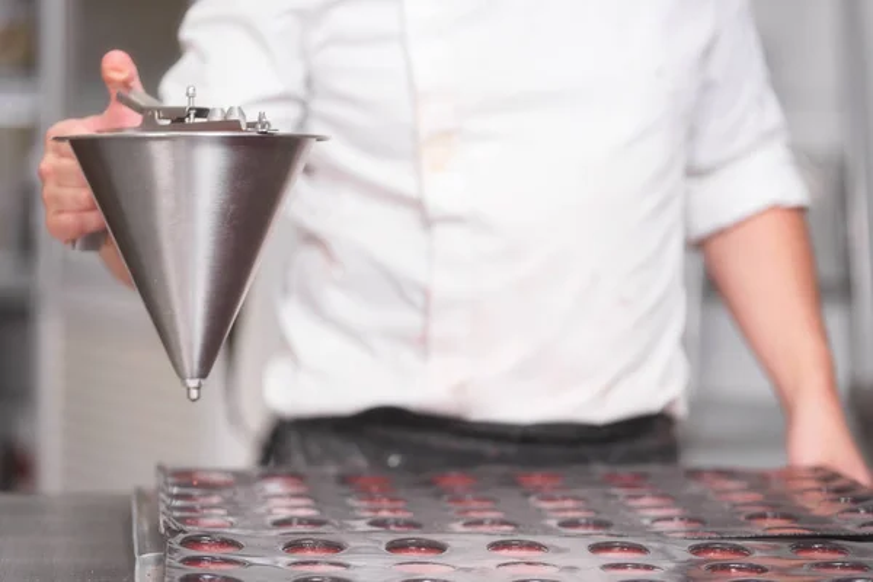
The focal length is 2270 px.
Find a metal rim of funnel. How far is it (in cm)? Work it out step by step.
Location: (189, 134)
Endpoints: (56, 137), (326, 137)
Apparent size = 326 − 56 = 270 px
Actual size ≈ 18.0 cm
Distance from the camera = focal length × actual size / apparent size = 2270 × 18.0 / 270 = 151.3 cm
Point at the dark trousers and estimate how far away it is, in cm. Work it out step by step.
Location: (464, 443)
Endpoints: (266, 443), (677, 445)
Apparent size = √((677 − 266)² + (445 − 443)²) = 411 px
Actual size ≈ 36.8 cm
Distance from the camera = focal length × actual size / apparent size = 2270 × 36.8 / 411 = 203.3 cm
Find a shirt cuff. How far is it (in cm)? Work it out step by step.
Location: (744, 191)
Endpoints: (686, 216), (796, 168)
Apparent size = √((796 − 686)² + (216 − 168)²) = 120 px
Actual size ≈ 11.7 cm
Distance from the camera = focal length × actual size / apparent size = 2270 × 11.7 / 120 = 221.3 cm
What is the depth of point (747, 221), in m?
2.21
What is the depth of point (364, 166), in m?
2.02
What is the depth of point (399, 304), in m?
2.03
